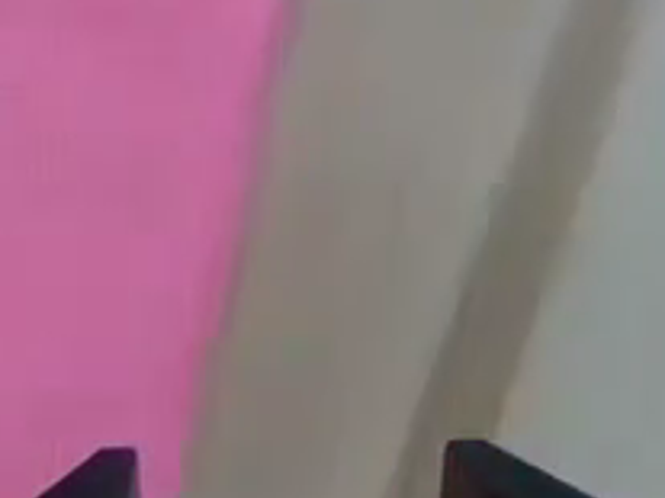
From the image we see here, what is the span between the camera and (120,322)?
17.3cm

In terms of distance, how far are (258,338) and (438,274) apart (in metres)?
0.03

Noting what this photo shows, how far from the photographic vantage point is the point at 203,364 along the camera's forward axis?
0.18m

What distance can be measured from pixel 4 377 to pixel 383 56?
8.4 centimetres

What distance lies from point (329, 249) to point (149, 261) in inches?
1.21

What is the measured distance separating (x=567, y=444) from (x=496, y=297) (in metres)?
0.03

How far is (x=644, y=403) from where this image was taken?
7.69 inches

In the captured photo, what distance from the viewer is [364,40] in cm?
17.8

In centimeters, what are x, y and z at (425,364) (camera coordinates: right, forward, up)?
(1.6, 18.6, -2.0)

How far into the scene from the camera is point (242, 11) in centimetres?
17.4

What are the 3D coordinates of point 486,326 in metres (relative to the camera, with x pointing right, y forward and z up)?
(0.026, 0.187, -0.014)

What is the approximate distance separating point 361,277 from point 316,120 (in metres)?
0.03

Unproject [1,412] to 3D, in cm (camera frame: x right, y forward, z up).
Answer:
(-5.6, 17.0, -2.8)

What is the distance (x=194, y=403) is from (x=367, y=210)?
44 mm

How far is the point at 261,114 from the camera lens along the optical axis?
17.6 centimetres

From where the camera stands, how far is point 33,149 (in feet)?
0.55

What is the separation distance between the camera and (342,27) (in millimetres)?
178

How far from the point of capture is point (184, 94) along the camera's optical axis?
0.17 metres
